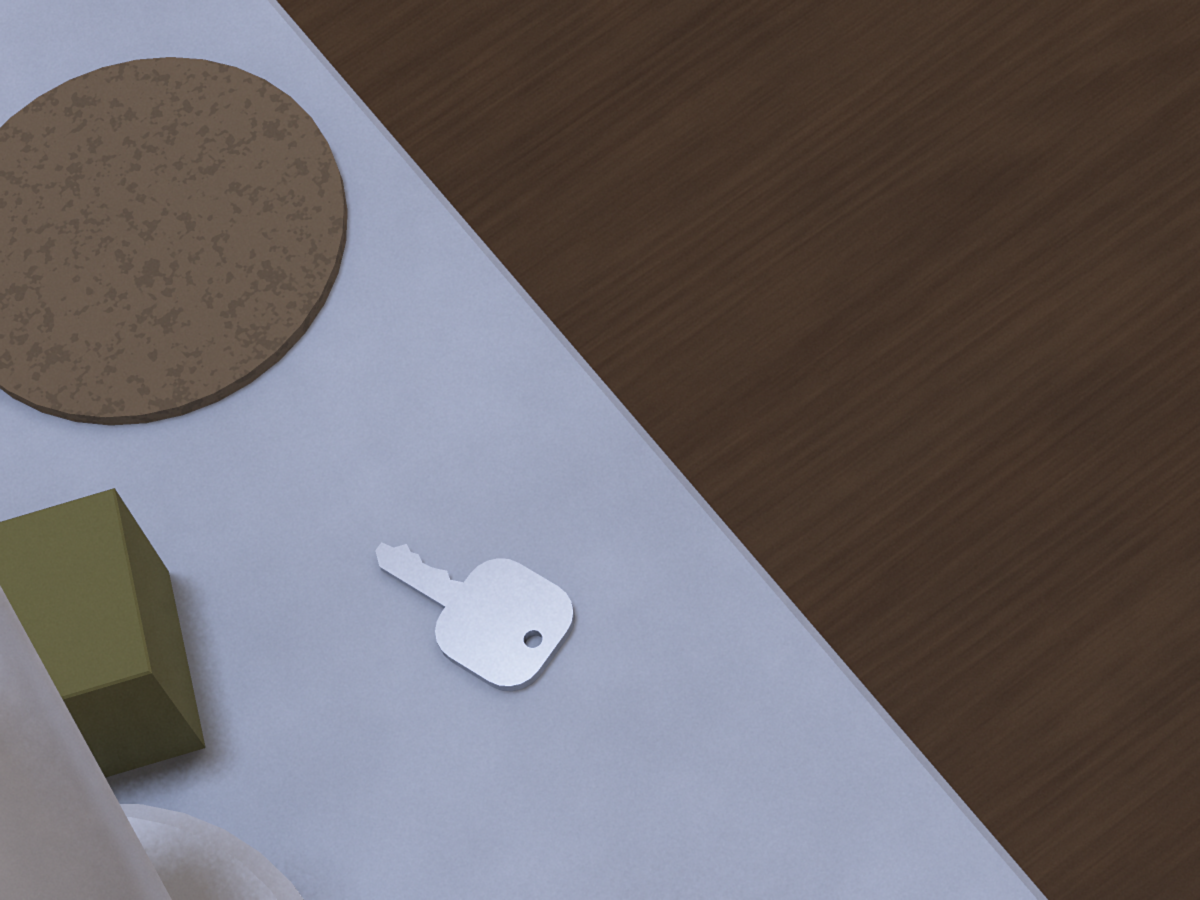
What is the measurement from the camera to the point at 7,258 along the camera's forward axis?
64.6 centimetres

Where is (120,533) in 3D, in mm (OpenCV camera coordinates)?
(-96, 17, 567)

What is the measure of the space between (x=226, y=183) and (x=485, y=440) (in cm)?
9.1

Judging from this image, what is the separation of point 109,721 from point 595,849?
0.100 metres

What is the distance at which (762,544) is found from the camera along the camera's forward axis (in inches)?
61.86

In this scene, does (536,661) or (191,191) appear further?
(191,191)

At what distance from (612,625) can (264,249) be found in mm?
122

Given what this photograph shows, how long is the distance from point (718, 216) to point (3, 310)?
3.461 ft

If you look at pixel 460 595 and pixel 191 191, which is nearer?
pixel 460 595

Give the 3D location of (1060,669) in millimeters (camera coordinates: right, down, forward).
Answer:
(245, 117, 1516)

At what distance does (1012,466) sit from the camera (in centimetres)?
157.2

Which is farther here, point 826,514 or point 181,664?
point 826,514

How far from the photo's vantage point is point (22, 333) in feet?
2.088

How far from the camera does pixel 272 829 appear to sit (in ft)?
1.902

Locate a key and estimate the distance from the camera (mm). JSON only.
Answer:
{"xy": [490, 615], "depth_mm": 591}

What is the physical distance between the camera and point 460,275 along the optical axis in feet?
2.076

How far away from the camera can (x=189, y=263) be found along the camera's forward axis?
63.9 cm

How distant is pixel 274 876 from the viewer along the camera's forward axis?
540 millimetres
